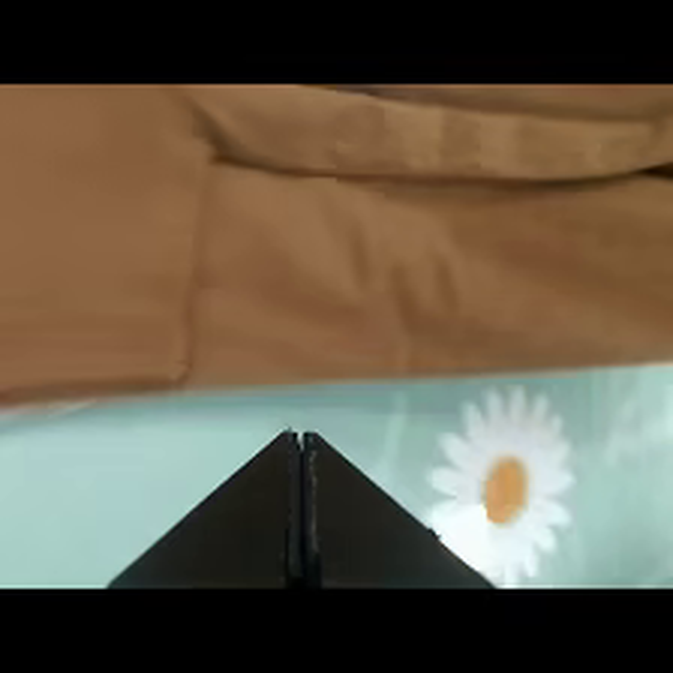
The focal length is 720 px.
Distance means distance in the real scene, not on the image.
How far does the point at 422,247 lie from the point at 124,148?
158 mm

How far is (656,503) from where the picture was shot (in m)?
0.50

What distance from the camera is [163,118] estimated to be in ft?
0.94

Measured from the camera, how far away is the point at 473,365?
390mm

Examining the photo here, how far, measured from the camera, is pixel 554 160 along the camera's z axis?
1.356ft

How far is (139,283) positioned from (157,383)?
0.133 feet

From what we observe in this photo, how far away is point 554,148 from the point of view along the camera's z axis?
411 mm

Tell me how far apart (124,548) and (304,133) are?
7.62 inches

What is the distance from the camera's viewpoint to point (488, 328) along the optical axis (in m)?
0.40

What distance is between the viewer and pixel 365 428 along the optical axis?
0.35 m

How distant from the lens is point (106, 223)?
27.7 cm

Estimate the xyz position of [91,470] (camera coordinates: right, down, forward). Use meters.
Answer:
(-0.085, 0.047, 0.278)

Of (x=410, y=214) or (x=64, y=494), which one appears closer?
(x=64, y=494)

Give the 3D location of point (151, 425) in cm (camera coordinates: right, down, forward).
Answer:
(-6.5, 3.1, 29.1)

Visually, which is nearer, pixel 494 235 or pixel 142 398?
pixel 142 398

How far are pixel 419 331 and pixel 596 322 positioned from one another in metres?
0.14

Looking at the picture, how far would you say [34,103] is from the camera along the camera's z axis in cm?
26.1

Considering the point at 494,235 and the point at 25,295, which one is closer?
the point at 25,295

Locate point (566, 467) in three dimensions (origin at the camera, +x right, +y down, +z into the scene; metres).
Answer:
(0.154, 0.073, 0.440)

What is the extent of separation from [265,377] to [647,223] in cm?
29.3

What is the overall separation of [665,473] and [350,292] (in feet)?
0.98
